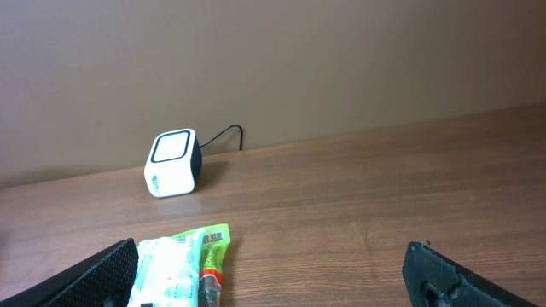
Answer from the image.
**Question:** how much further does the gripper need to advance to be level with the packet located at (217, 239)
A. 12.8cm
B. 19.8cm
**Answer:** B

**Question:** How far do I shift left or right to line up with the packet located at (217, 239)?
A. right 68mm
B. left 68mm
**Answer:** B

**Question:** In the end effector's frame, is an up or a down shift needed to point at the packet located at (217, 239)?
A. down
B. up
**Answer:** A

